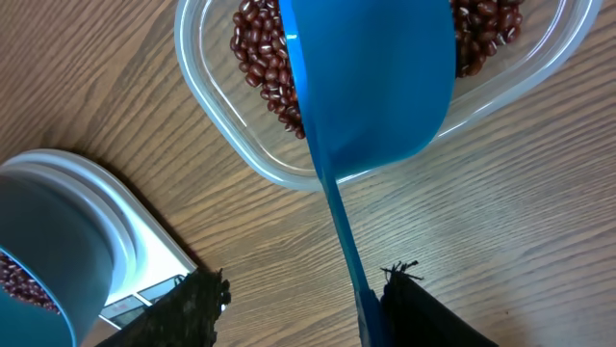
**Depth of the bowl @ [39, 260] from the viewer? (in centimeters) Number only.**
19.2

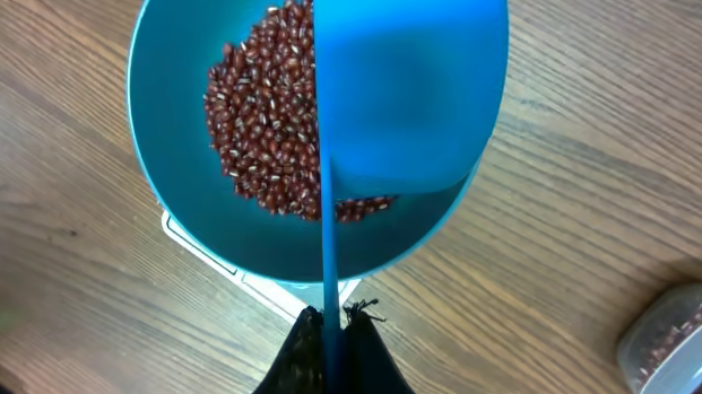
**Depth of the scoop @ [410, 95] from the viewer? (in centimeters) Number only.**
8.6

